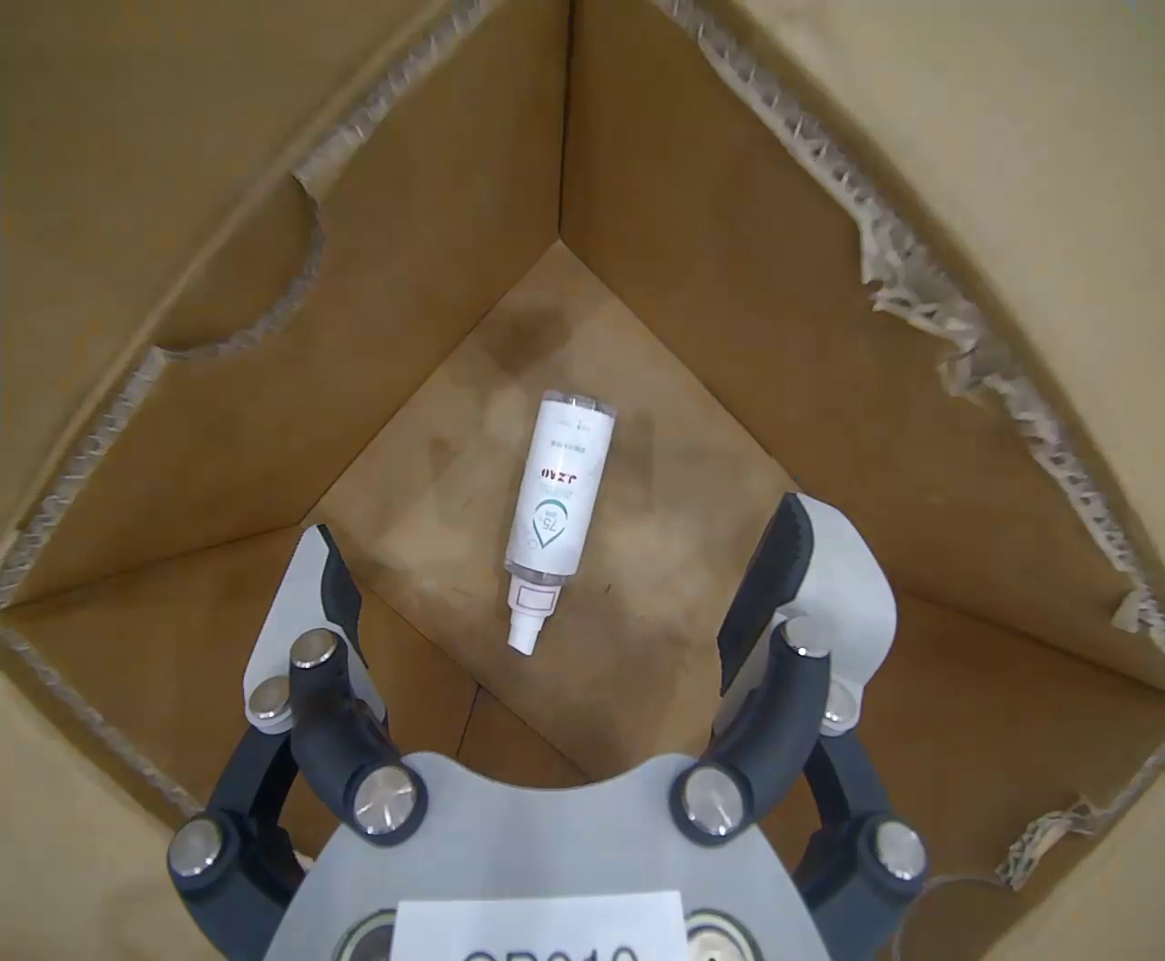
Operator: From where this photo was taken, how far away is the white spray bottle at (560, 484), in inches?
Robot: 9
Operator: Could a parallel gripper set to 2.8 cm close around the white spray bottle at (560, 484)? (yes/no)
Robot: No.
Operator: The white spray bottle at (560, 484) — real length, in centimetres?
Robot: 14
